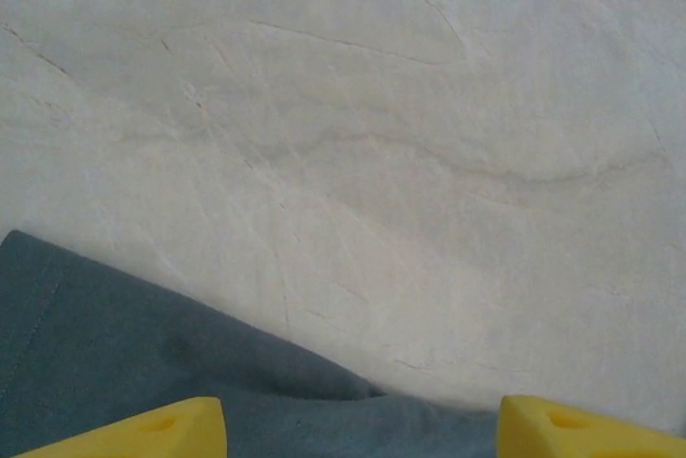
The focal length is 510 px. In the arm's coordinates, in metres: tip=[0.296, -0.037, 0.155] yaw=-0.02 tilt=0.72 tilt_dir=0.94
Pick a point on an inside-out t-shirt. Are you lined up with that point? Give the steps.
Inside-out t-shirt: pixel (144, 333)
Going straight down, the gripper lands at: (217, 350)
Offset right in the picture: about -0.028 m
Offset up in the picture: about 0.007 m
Picture right, in the arm's axes = (cos(yaw), sin(yaw)) = (cos(-0.02), sin(-0.02)) = (1.000, -0.020)
Picture up, in the arm's axes = (-sin(yaw), cos(yaw)) = (0.020, 1.000)
Move = offset right * picture right + offset up * picture up = -0.028 * (1.000, -0.020) + 0.007 * (0.020, 1.000) = (-0.028, 0.008) m
Target = tip + move = (0.296, -0.037) + (-0.028, 0.008) = (0.268, -0.029) m
Distance to move = sqrt((-0.028)^2 + 0.008^2) = 0.029 m
Lined up (within 0.02 m)? 0.029 >= 0.02, so no
